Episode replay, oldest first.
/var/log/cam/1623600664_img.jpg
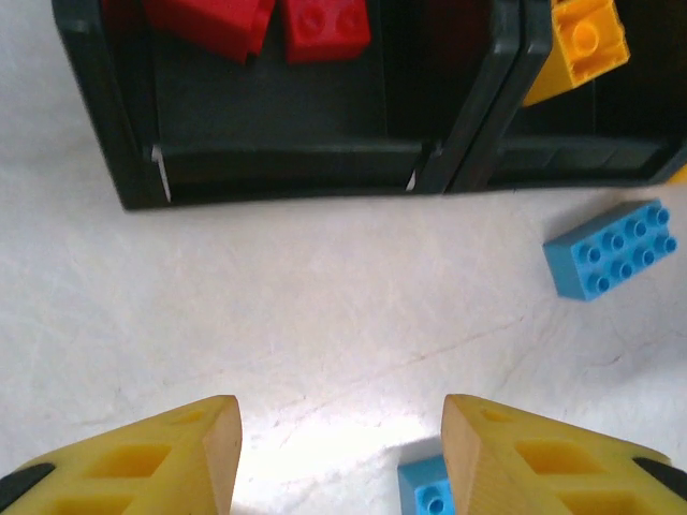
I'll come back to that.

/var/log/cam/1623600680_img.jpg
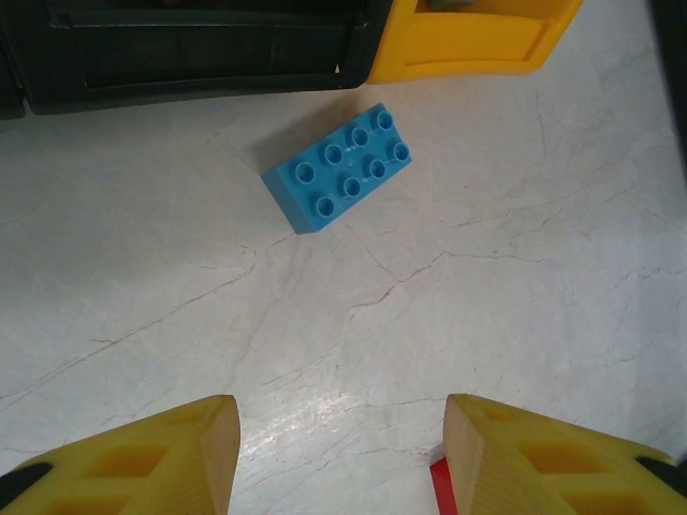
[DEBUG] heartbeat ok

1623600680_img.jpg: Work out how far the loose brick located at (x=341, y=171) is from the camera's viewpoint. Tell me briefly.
About 18.5 centimeters.

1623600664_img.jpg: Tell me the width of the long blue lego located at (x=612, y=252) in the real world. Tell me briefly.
About 3.6 centimeters.

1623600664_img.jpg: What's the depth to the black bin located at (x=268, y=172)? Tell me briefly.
Depth: 14.6 centimeters.

